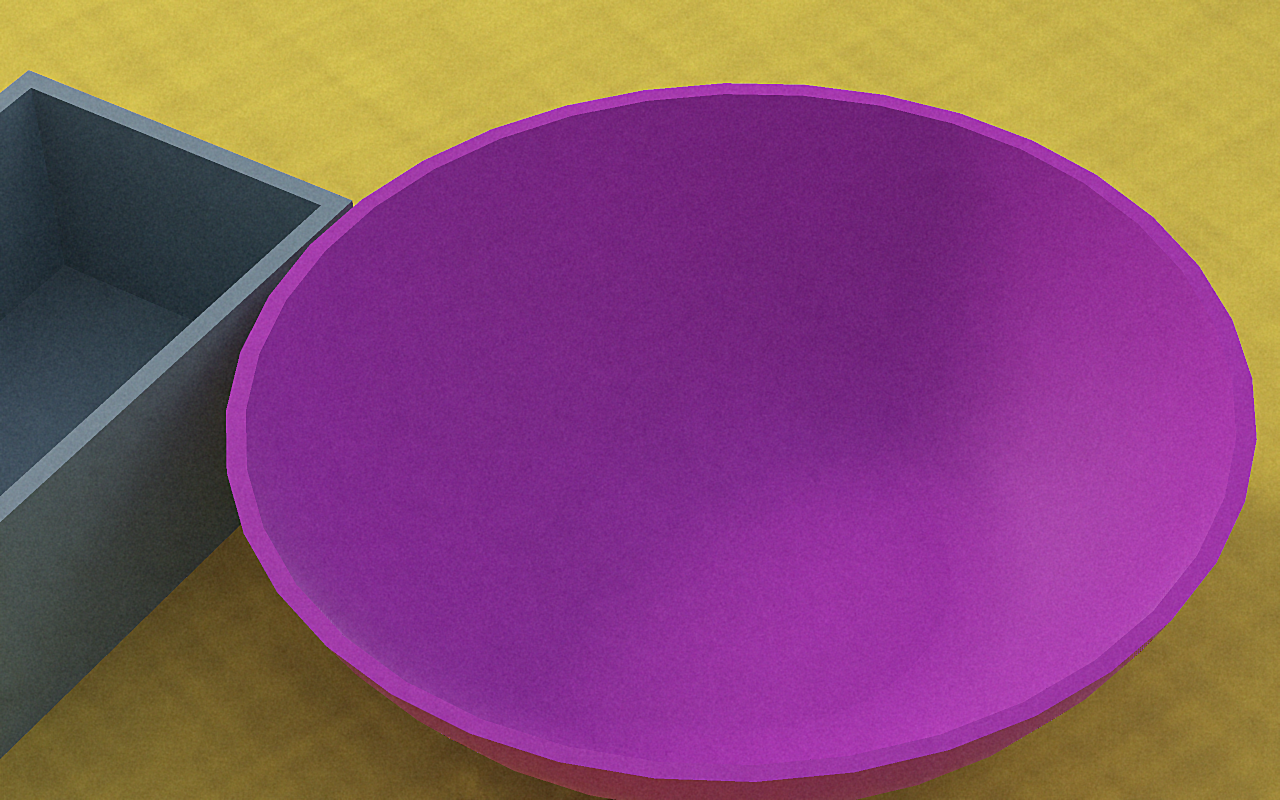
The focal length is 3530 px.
Prompt: Where along the depth axis is the bowl located at (740,441), counting from the camera? Measure in centimetres. Just the number.
Response: 58

Prompt: How far is the spot at (619,251) from where the picture was taken? Measure in centimetres. Just the number.
Response: 59

Prompt: Could you estimate how far the spot at (33,90) is from the camera? Measure in centimetres. Just the number.
Response: 59

Prompt: Is the spot at (1116,623) less than 90 centimeters out from the lens?
Response: yes

Prompt: Tell me which of the spot at (588,15) and the spot at (152,360) sits nearer to the lens.
Response: spot at (152,360)

Prompt: Roughly how far is the spot at (33,90) from the bowl located at (740,441) in the actual scene? Measure in centimetres. Just the number.
Response: 13

Prompt: What's the depth to the spot at (36,298)? Measure in centimetres. Just the number.
Response: 61

